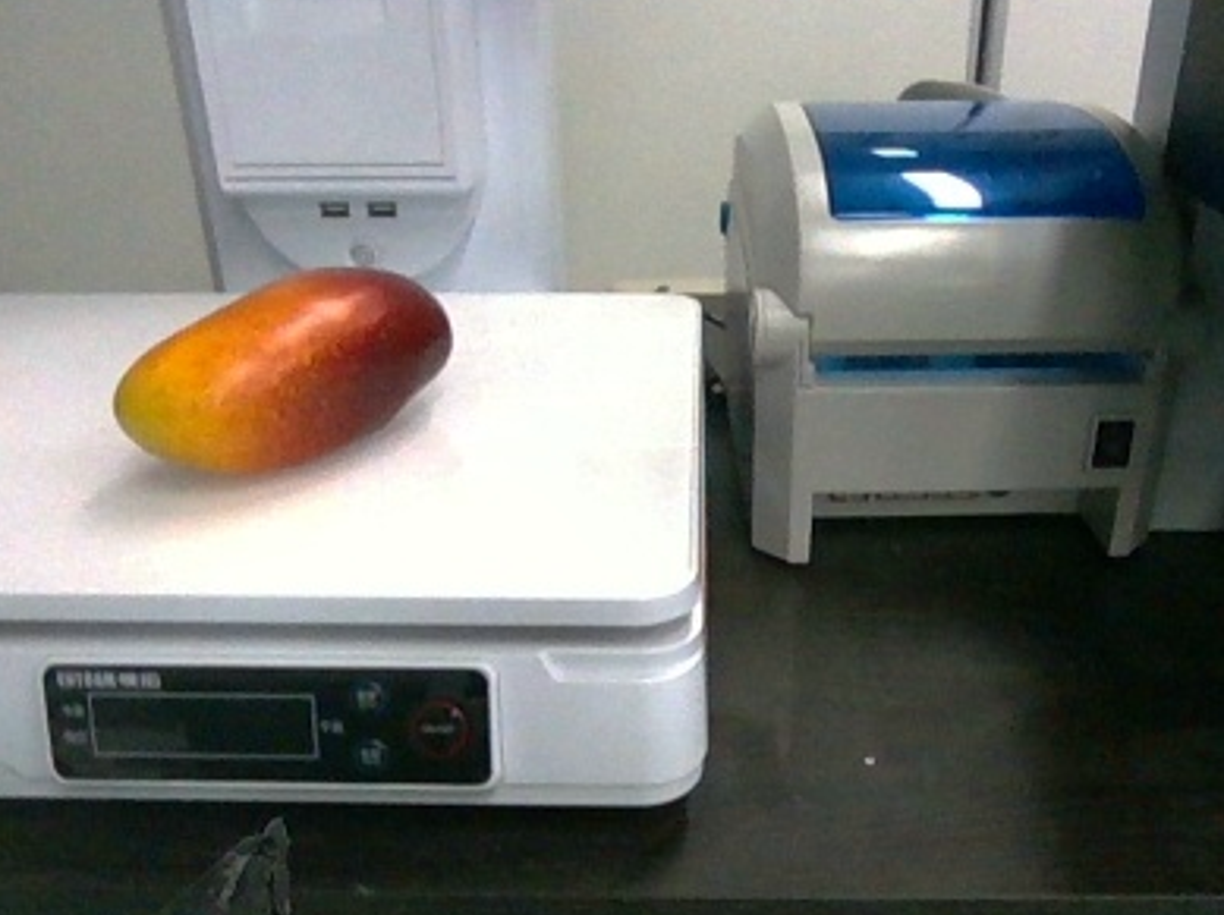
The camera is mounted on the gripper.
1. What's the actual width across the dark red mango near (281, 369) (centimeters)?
5.7 cm.
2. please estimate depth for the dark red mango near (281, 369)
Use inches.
16.0 in.
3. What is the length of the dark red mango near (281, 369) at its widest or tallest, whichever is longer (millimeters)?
117 mm.
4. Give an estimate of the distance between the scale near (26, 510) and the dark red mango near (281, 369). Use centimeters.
9.4 cm.
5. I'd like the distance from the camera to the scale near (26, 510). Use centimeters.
40.9 cm.
